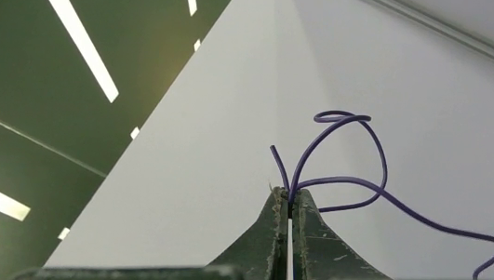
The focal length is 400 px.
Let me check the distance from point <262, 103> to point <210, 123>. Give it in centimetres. Approximately 11.2 centimetres.
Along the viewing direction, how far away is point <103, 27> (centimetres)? Approximately 182.9 centimetres.
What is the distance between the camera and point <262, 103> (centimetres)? Approximately 82.9 centimetres.
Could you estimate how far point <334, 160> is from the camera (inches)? Approximately 31.2 inches.
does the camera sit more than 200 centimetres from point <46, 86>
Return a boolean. False
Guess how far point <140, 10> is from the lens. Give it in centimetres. Approximately 205.3 centimetres.
